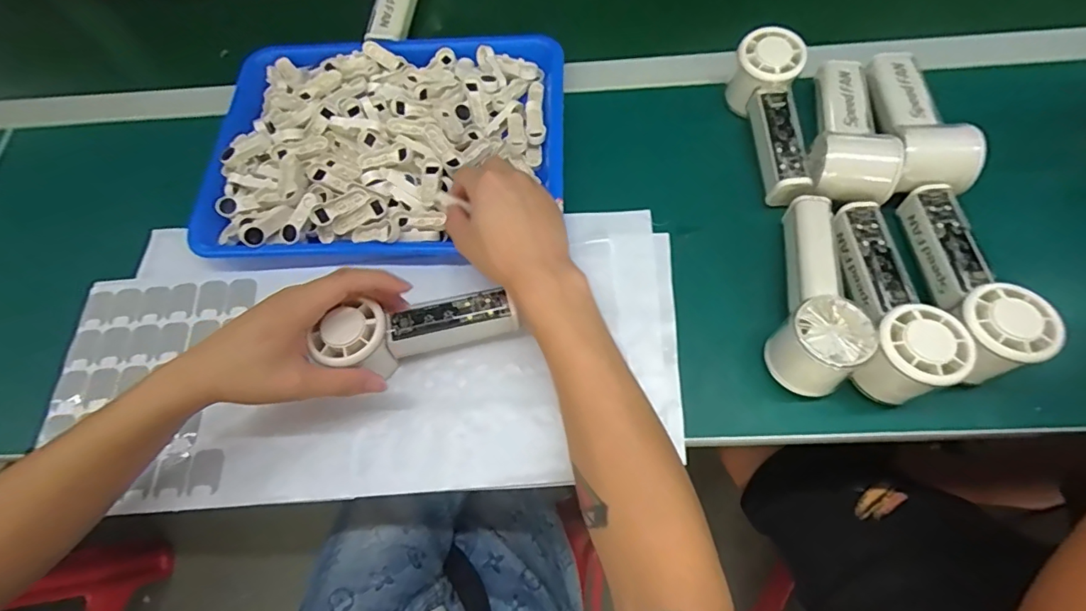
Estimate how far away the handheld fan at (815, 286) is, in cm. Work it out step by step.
Endpoints: (830, 200), (801, 396)
Physical size: about 15.2 cm
Size in pixels = sqrt((830 - 801)^2 + (396 - 200)^2) = 198 px
Focal length: about 500 px
Depth = focal length * physical size / size in pixels = 500 * 15.2 / 198 = 38.4 cm
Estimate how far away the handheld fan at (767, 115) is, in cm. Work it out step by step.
Endpoints: (763, 27), (771, 207)
Physical size: about 16.1 cm
Size in pixels = sqrt((771 - 763)^2 + (207 - 27)^2) = 180 px
Depth = focal length * physical size / size in pixels = 500 * 16.1 / 180 = 44.7 cm
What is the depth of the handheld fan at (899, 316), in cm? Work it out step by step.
Endpoints: (836, 211), (958, 382)
Physical size: about 15.8 cm
Size in pixels = sqrt((958 - 836)^2 + (382 - 211)^2) = 210 px
Depth = focal length * physical size / size in pixels = 500 * 15.8 / 210 = 37.6 cm
